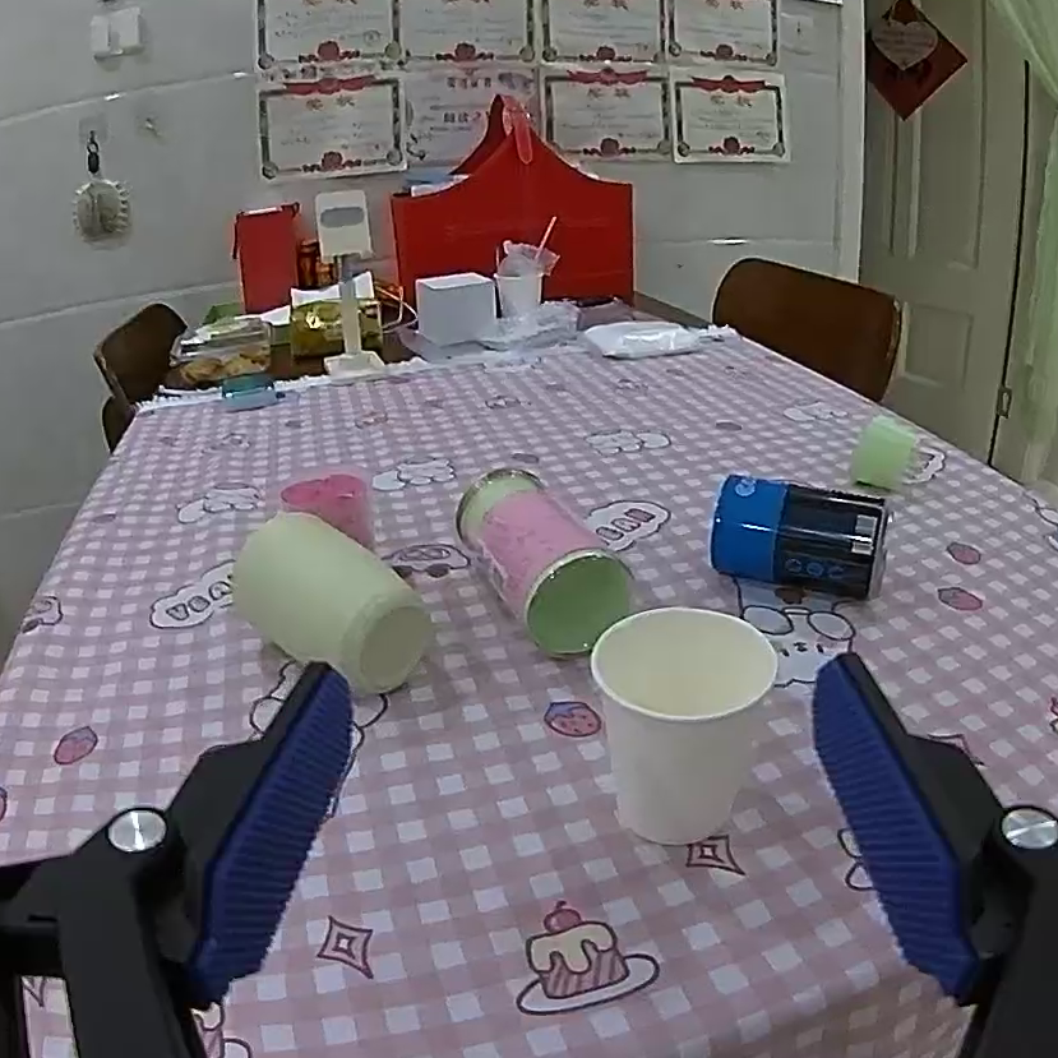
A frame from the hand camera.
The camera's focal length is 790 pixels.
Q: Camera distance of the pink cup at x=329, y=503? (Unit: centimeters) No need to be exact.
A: I'd say 48cm.
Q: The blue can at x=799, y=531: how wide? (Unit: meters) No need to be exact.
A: Looks like 0.07m.
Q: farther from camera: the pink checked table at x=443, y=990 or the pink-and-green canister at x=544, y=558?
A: That's the pink-and-green canister.
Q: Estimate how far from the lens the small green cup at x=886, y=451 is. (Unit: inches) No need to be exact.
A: The camera is 24in from the small green cup at x=886, y=451.
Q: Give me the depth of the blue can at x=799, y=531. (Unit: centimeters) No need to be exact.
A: About 47cm from the camera.
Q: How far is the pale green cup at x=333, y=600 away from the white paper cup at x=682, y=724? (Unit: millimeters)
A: Looks like 200mm.
